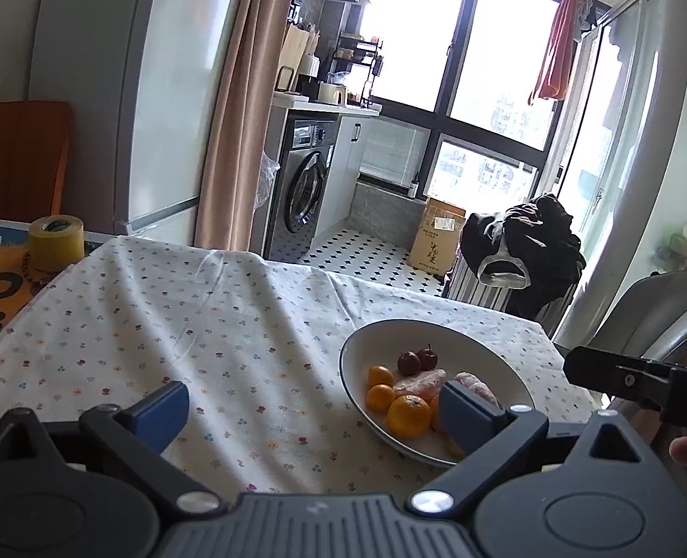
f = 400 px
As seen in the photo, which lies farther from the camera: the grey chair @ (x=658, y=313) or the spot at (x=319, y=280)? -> As for the grey chair @ (x=658, y=313) and the spot at (x=319, y=280), the farther away is the grey chair @ (x=658, y=313).
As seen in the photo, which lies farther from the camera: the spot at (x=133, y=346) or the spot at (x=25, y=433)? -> As for the spot at (x=133, y=346) and the spot at (x=25, y=433), the farther away is the spot at (x=133, y=346).
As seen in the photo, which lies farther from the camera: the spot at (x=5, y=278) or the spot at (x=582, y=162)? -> As for the spot at (x=5, y=278) and the spot at (x=582, y=162), the farther away is the spot at (x=582, y=162).
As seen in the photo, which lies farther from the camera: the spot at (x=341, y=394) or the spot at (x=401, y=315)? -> As for the spot at (x=341, y=394) and the spot at (x=401, y=315), the farther away is the spot at (x=401, y=315).
